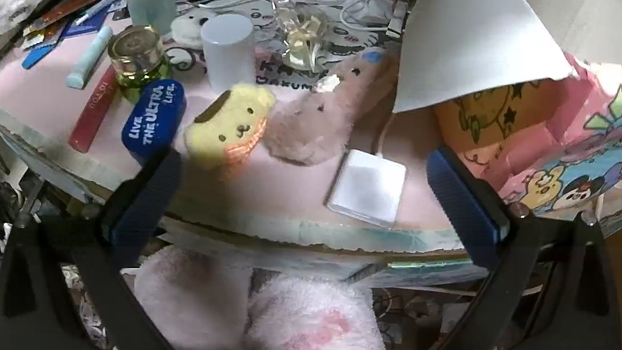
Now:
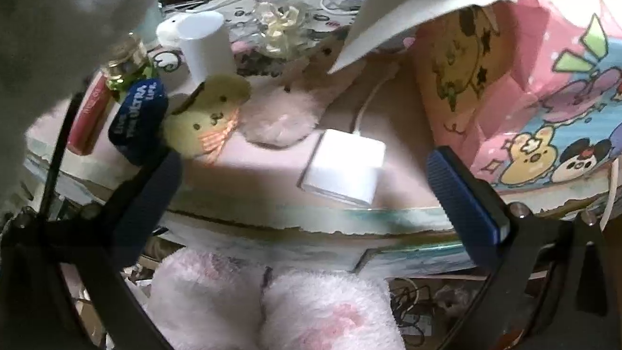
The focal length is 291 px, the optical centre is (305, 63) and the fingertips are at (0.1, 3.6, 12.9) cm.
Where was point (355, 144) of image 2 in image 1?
[378, 166]
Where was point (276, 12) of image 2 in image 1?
[296, 20]
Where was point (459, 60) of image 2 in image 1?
[485, 98]
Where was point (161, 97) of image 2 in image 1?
[180, 102]
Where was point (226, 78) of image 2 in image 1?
[253, 89]
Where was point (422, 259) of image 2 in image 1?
[421, 274]
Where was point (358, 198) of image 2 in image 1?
[381, 219]
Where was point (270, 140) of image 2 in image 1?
[300, 158]
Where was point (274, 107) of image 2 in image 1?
[307, 126]
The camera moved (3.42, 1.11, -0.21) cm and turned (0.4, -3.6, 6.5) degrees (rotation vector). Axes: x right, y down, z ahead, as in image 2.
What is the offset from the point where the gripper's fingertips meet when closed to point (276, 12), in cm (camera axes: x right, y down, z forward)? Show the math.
Match in image 1: (296, 20)
Lens distortion: small
Corrected for the turn = (296, 20) rotated by (-0.4, 3.6, -6.5) degrees = (310, 22)
Shift in x = 310 − 276 = 34 px
Pixels from centre = 310 − 305 = 5 px
Depth = (focal length × move right − pixels from centre × move ahead) / shift = (291 × 3.42 − 5 × (-0.21)) / 34 = (995.22 − (-1.05)) / 34 = 996.27 / 34 = 29.3 cm
Right of the camera = (x − centre x) × depth / focal length = (276 − 305) × 29.3 / 291 = -2.9 cm
Down from the camera = (y − centre y) × depth / focal length = (12 − 63) × 29.3 / 291 = -5.1 cm
From the fingertips = (right, down, depth) − fingertips = (-2.9, -5.1, 29.3) − (0.1, 3.6, 12.9) = (-3.0, -8.7, 16.4) cm
Is that point where the fingertips would close? no
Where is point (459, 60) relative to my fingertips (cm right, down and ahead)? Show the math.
Match in image 1: (485, 98)
Lens distortion: too large to triangulate
Depth ≈ 14.4 cm
Right of the camera ≈ 8.4 cm
Down from the camera ≈ -0.1 cm
From the fingertips = (right, down, depth) − fingertips = (8.4, -0.1, 14.4) − (0.1, 3.6, 12.9) = (8.3, -3.7, 1.5) cm
Is that point where the fingertips would close? no
